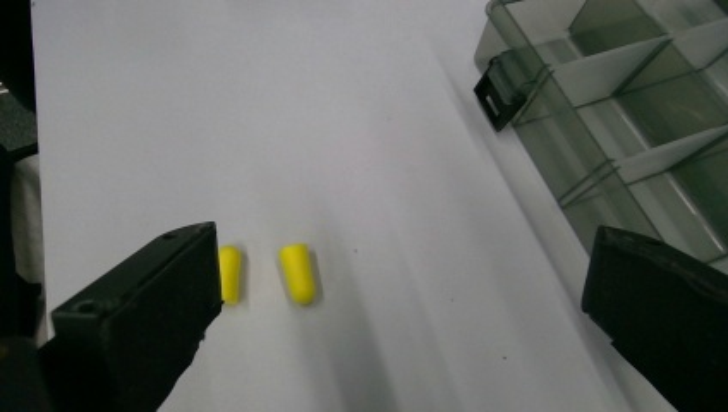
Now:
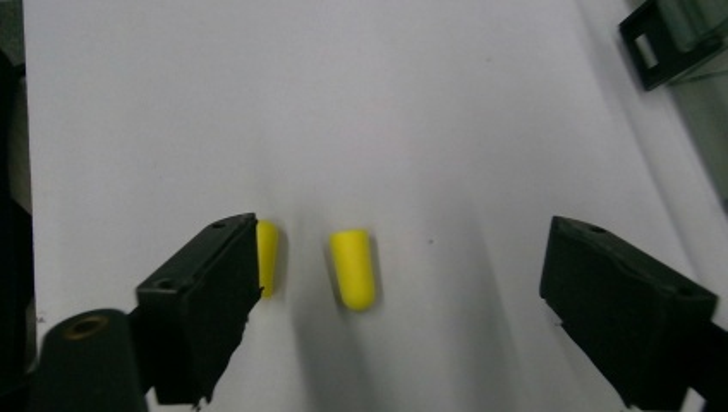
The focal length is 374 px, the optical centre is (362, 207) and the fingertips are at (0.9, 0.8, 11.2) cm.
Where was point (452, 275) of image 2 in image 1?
[374, 274]
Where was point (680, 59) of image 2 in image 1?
[508, 109]
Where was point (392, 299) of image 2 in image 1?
[330, 295]
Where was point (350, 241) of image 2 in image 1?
[293, 253]
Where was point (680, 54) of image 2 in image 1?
[507, 106]
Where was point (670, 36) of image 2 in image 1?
[499, 95]
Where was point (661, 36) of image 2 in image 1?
[496, 96]
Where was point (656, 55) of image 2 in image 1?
[497, 108]
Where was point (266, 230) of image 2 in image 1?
[230, 253]
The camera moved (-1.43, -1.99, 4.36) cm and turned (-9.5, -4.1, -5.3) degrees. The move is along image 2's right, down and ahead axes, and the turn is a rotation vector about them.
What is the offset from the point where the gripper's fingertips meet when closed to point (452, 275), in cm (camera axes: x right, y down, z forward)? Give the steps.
Same point in image 1: (374, 274)
Lens distortion: small
Corrected for the turn = (374, 274) rotated by (9.5, 4.1, 5.3) degrees = (397, 214)
Shift in y = 214 - 275 = -61 px
Pixels from centre = 214 - 207 = 7 px
Depth = (focal length * move down - pixels from centre * move ahead) / shift = (374 * (-1.99) - 7 * 4.36) / (-61) = (-744.26 - 30.52) / (-61) = -774.78 / (-61) = 12.7 cm
Right of the camera = (x - centre x) * depth / focal length = (452 - 362) * 12.7 / 374 = 3.1 cm
Down from the camera = (y - centre y) * depth / focal length = (275 - 207) * 12.7 / 374 = 2.3 cm
From the fingertips = (right, down, depth) - fingertips = (3.1, 2.3, 12.7) - (0.9, 0.8, 11.2) = (2.2, 1.5, 1.5) cm
Is that point where the fingertips would close? no
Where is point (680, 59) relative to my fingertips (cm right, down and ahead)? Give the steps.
Same point in image 1: (508, 109)
Lens distortion: small
Corrected for the turn = (508, 109) rotated by (9.5, 4.1, 5.3) degrees = (562, 51)
Shift in x = 562 - 680 = -118 px
Pixels from centre = 562 - 362 = 200 px
Depth = (focal length * move right - pixels from centre * move ahead) / shift = (374 * (-1.43) - 200 * 4.36) / (-118) = (-534.82 - 872) / (-118) = -1406.82 / (-118) = 11.9 cm
Right of the camera = (x - centre x) * depth / focal length = (680 - 362) * 11.9 / 374 = 10.1 cm
Down from the camera = (y - centre y) * depth / focal length = (59 - 207) * 11.9 / 374 = -4.7 cm
From the fingertips = (right, down, depth) - fingertips = (10.1, -4.7, 11.9) - (0.9, 0.8, 11.2) = (9.2, -5.5, 0.7) cm
Is that point where the fingertips would close? no
